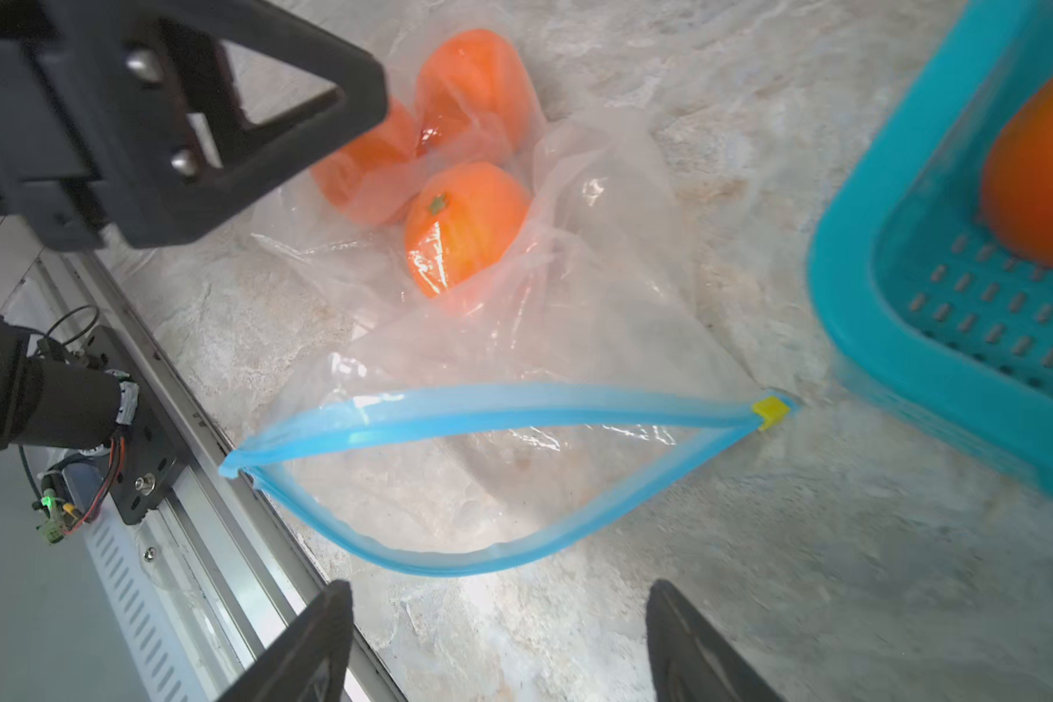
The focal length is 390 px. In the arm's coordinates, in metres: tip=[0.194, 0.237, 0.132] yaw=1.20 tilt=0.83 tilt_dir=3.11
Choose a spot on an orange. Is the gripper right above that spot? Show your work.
Orange: at (468, 210)
Going straight down, the gripper lands at: (580, 547)
Offset right in the picture: about -0.040 m
Offset up in the picture: about 0.159 m
Picture right, in the arm's axes = (cos(yaw), sin(yaw)) = (cos(1.20), sin(1.20)) = (0.362, 0.932)
Picture up, in the arm's axes = (-sin(yaw), cos(yaw)) = (-0.932, 0.362)
Move = offset right * picture right + offset up * picture up = -0.040 * (0.362, 0.932) + 0.159 * (-0.932, 0.362) = (-0.163, 0.020) m
Goal = tip + move = (0.194, 0.237) + (-0.163, 0.020) = (0.031, 0.257) m
Distance to move = sqrt((-0.163)^2 + 0.020^2) = 0.164 m
Lined up (within 0.02 m)? 0.164 >= 0.02, so no
